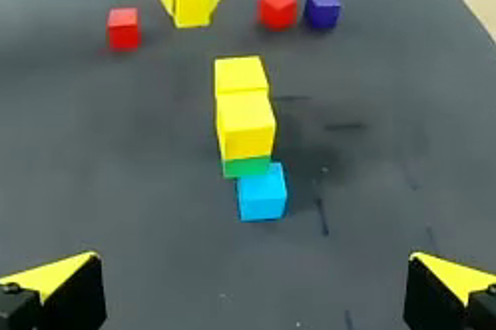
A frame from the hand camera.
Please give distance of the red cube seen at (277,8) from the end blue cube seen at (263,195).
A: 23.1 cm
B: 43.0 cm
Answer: A
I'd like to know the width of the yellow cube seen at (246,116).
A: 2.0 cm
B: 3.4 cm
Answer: B
